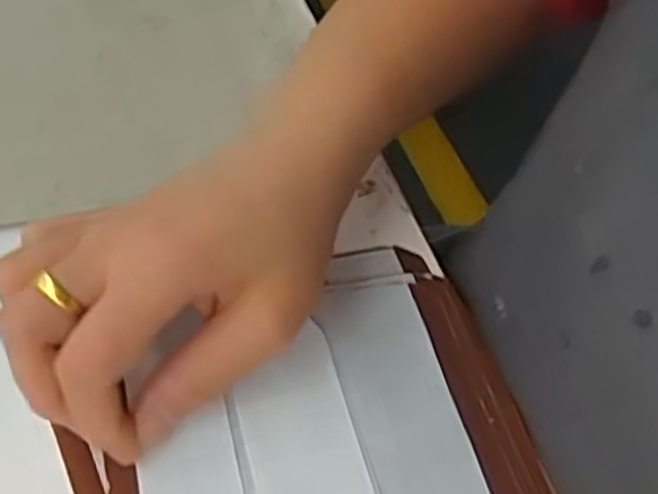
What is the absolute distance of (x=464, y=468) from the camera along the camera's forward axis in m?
0.262

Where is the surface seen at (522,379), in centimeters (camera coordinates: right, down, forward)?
(5.5, 3.9, 25.2)

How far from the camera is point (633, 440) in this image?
20.1 cm

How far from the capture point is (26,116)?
1.116ft

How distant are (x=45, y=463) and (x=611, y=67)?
195 mm

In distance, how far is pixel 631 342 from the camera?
200 millimetres

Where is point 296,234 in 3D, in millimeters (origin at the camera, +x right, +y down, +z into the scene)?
(-11, -4, 257)

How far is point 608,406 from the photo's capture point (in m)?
0.208

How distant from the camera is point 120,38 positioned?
1.239ft

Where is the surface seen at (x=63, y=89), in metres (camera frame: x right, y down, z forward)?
(-0.119, -0.070, 0.352)

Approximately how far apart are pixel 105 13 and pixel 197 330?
0.665 ft

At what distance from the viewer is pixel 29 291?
0.226m

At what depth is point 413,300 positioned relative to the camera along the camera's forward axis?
0.304 m

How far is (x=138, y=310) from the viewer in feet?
0.728
